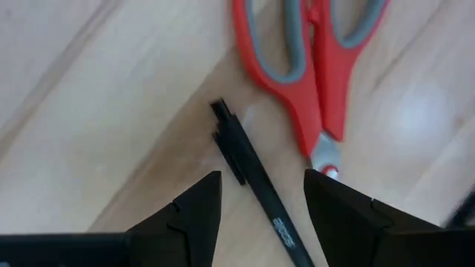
- Should I tell a person facing the camera to turn to their left from the scissors near [310, 90] to find the black pen near [231, 139]?
- No
- Counting the black pen near [231, 139] and the scissors near [310, 90], how many lie further left in the image than the scissors near [310, 90]: one or none?
- One
